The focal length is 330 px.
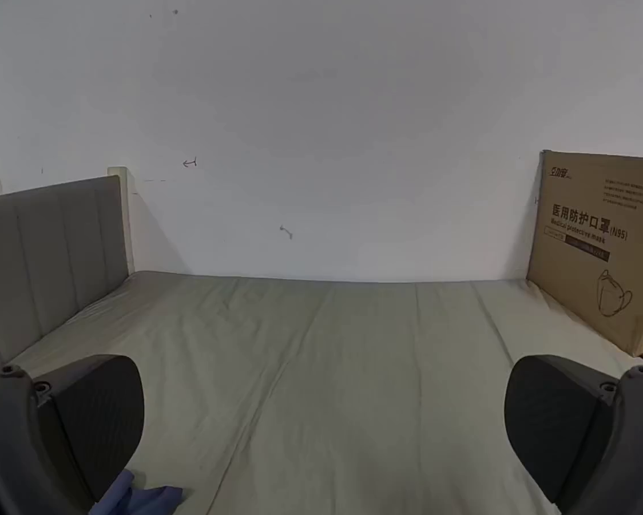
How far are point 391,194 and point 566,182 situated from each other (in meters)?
0.623

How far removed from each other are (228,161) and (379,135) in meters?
0.502

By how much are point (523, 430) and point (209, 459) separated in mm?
479

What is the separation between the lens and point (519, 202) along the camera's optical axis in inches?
41.37

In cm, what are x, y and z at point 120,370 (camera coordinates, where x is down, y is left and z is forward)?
(3.1, 5.2, 7.2)

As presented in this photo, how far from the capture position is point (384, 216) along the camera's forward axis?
3.501 feet

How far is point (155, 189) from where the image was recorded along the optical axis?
1038mm

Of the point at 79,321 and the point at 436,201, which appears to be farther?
the point at 436,201

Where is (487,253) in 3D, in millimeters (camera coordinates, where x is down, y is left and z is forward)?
(2, -615, 1112)

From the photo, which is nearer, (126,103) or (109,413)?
(109,413)

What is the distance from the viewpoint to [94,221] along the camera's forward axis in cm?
84.7

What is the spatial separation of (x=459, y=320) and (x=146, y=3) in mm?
1483

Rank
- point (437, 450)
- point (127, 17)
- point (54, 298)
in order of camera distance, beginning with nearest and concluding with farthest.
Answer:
1. point (437, 450)
2. point (54, 298)
3. point (127, 17)

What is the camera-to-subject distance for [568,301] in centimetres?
87.5

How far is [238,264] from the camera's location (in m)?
1.123

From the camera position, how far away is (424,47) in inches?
34.59

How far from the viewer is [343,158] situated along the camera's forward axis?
100.5 centimetres

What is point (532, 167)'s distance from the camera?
3.305 feet

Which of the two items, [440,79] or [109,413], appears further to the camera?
[440,79]

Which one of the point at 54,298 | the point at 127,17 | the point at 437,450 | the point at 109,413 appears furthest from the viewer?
the point at 127,17

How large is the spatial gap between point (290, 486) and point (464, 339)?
1.803 ft

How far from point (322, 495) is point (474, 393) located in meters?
0.352

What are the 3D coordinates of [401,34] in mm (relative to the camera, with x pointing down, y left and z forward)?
(-716, -266, 866)
